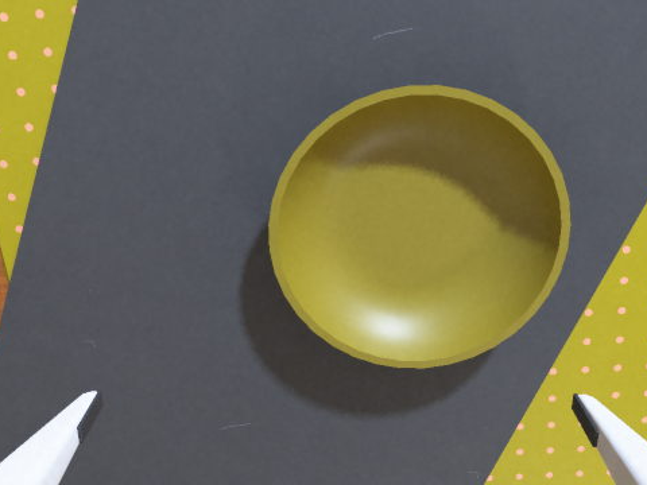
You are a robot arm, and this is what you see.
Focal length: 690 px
**Question:** Q: distance between the surface at (x=159, y=68) and the bowl at (x=419, y=227)?
Options: 53 mm | 37 mm | 107 mm | 75 mm
**Answer:** 107 mm

**Question:** camera to the bowl at (x=419, y=227) distance pls
Options: 177 mm | 488 mm | 248 mm | 348 mm
**Answer:** 248 mm

**Question:** I'd like the distance from the camera to the surface at (x=159, y=68).
Options: 363 mm | 235 mm
**Answer:** 235 mm

**Question:** So how far away from us is the surface at (x=504, y=128) in this picture?
Options: 398 mm | 223 mm | 125 mm
**Answer:** 223 mm

**Question:** How far is the surface at (x=7, y=357) from me, looking through this camera?
Options: 275 mm | 70 mm | 138 mm | 35 mm
**Answer:** 275 mm

**Question:** Is the surface at (x=396, y=214) less than 100 mm away from where the picture was taken?
Options: Yes | No
**Answer:** No

**Question:** How far off is the surface at (x=58, y=287) from whoever took this picture?
Options: 264 mm | 563 mm
**Answer:** 264 mm

